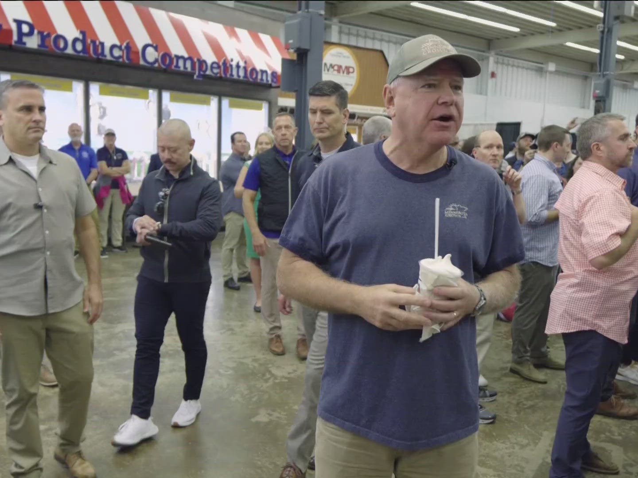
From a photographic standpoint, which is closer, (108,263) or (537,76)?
(108,263)

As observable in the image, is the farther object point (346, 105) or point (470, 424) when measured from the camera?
point (346, 105)

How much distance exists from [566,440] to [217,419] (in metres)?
2.05

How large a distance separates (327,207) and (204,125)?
9.86m

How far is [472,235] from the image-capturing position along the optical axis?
1.65 meters

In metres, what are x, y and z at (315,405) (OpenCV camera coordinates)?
(-0.02, 0.79, 2.83)

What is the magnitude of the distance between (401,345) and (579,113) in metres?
25.4

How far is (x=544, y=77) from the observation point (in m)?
22.8

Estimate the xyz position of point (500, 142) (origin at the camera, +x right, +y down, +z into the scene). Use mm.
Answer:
(1268, -674, 4114)

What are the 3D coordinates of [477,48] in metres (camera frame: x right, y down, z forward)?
(5.30, -6.36, 19.70)

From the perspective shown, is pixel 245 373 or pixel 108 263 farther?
pixel 108 263

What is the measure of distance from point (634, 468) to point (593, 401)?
804mm

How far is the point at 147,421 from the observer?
11.2ft

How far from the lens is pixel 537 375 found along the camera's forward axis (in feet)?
14.8

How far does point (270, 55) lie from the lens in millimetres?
11575

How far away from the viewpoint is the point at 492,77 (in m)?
19.6

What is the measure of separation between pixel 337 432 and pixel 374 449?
0.11m

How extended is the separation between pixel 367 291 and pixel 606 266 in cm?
182

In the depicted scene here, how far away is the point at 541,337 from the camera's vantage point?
186 inches

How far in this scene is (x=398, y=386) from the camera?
1583 millimetres

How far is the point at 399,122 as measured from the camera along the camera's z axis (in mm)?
1641

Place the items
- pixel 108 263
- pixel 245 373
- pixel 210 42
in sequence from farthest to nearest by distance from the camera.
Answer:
1. pixel 210 42
2. pixel 108 263
3. pixel 245 373

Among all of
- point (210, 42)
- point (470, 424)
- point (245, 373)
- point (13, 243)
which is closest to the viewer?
point (470, 424)
